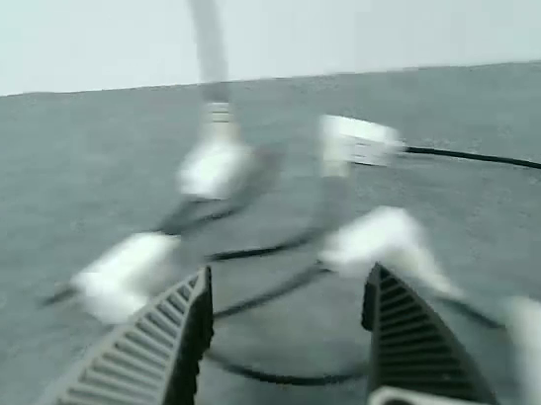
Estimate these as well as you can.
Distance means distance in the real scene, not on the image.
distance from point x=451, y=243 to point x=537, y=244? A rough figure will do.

5 cm

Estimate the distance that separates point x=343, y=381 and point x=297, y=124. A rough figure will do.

20 cm

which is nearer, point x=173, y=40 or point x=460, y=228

Point x=460, y=228

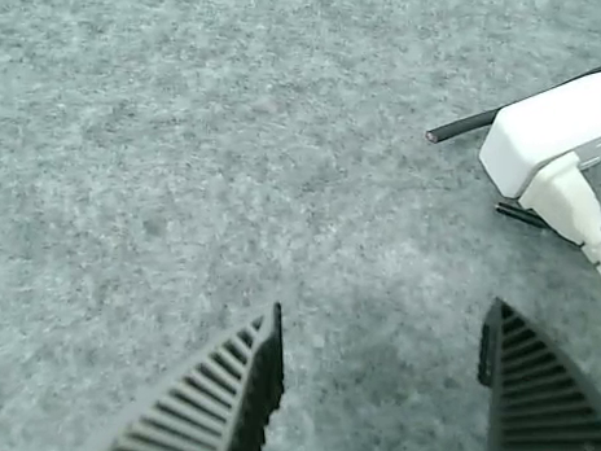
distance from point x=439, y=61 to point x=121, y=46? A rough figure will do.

10 cm

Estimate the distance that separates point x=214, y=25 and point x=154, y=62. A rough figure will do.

2 cm

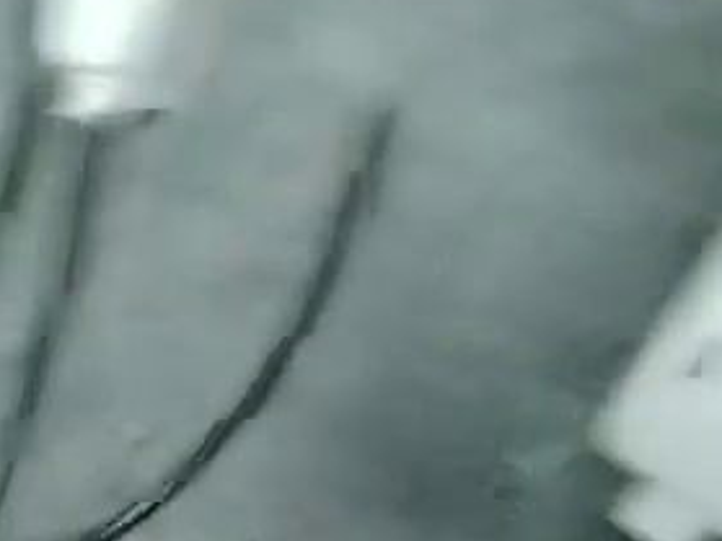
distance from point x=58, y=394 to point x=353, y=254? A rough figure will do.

7 cm

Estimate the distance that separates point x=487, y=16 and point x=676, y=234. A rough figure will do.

6 cm

